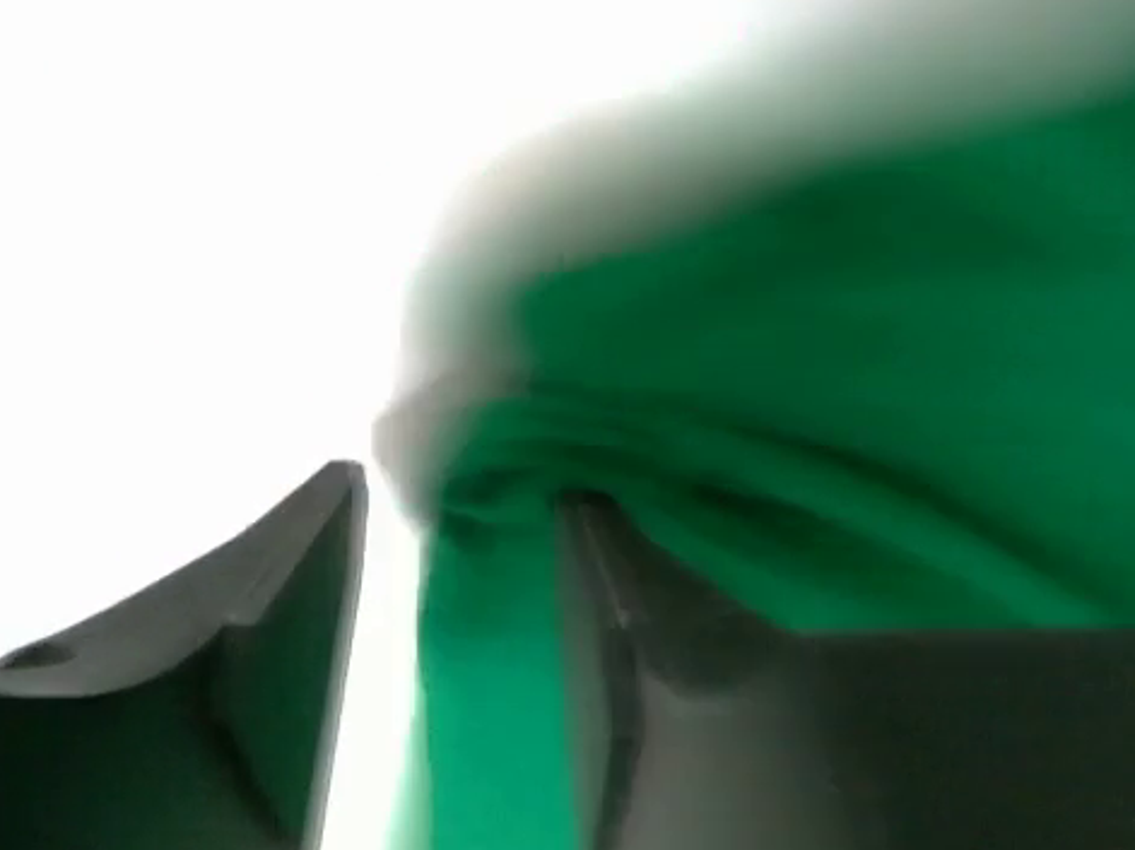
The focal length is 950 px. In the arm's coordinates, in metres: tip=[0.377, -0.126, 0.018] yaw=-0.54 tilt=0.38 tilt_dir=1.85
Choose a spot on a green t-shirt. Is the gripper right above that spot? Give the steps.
Green t-shirt: at (953, 381)
Going straight down, the gripper lands at: (453, 483)
Offset right in the image ≈ 0.065 m
Offset up in the image ≈ 0.033 m
Image right, in the arm's axes = (cos(yaw), sin(yaw)) = (cos(-0.54), sin(-0.54)) = (0.858, -0.514)
Image up, in the arm's axes = (-sin(yaw), cos(yaw)) = (0.514, 0.858)
Move = offset right * image right + offset up * image up = 0.065 * (0.858, -0.514) + 0.033 * (0.514, 0.858) = (0.073, -0.005) m
Goal = tip + move = (0.377, -0.126) + (0.073, -0.005) = (0.450, -0.131) m
Length of the move = sqrt(0.073^2 + (-0.005)^2) = 0.073 m
Lined up (within 0.02 m)? 0.073 >= 0.02, so no
